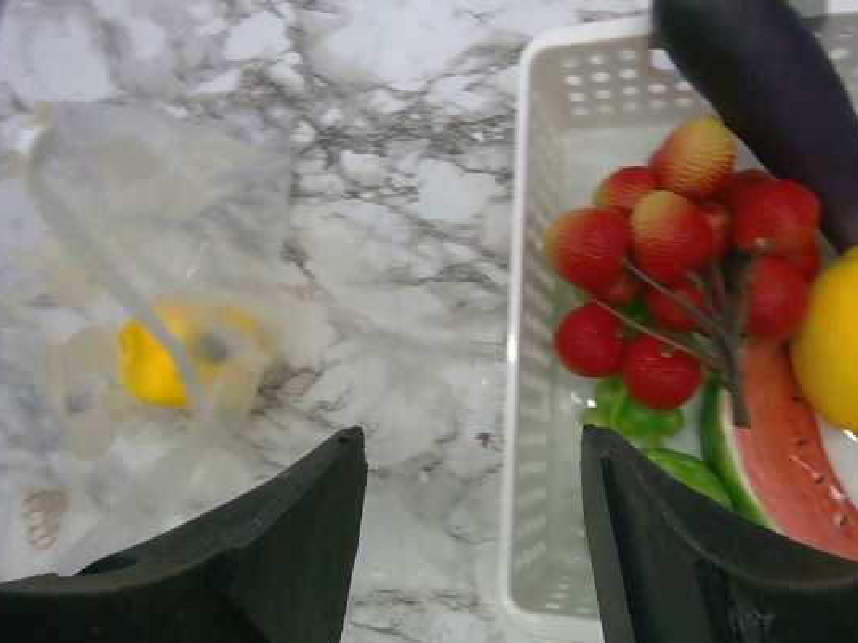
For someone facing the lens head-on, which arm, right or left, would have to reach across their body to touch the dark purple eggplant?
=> right
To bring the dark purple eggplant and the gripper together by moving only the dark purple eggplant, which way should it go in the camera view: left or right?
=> left
